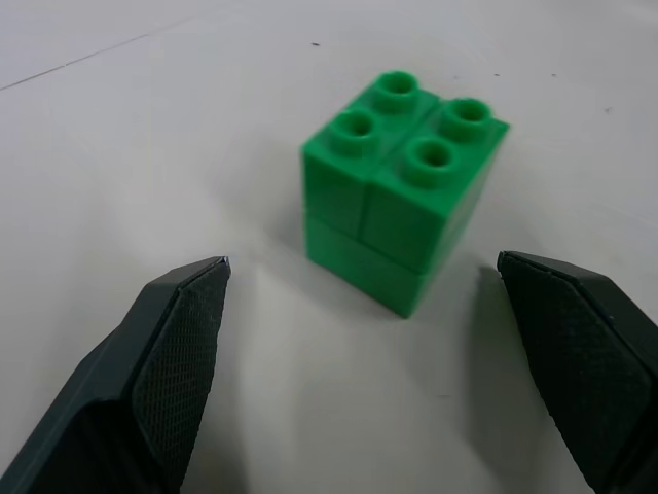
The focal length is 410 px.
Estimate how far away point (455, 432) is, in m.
0.081
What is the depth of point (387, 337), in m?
0.093
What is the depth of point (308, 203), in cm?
8.9
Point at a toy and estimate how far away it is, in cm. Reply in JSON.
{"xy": [396, 169], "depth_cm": 7.6}
